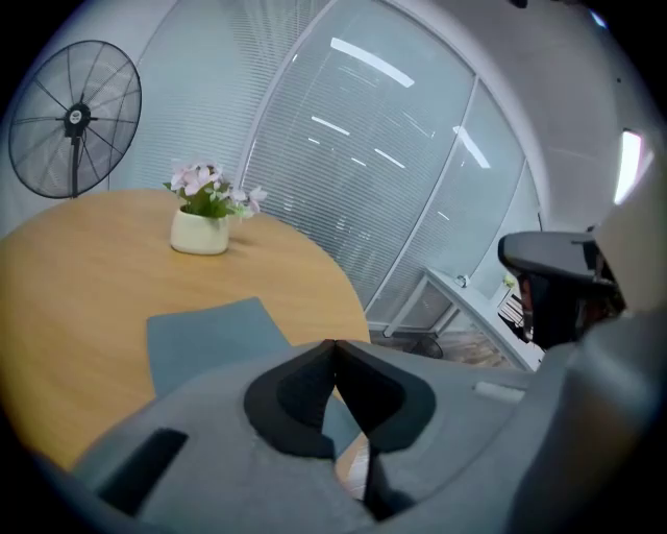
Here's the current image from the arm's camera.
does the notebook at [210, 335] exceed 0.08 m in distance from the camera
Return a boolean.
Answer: true
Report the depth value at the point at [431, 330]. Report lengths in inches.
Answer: 65.7 in, roughly.
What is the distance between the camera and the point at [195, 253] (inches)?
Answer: It's about 10.0 in away.
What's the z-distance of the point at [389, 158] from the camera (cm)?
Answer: Its depth is about 77.5 cm.
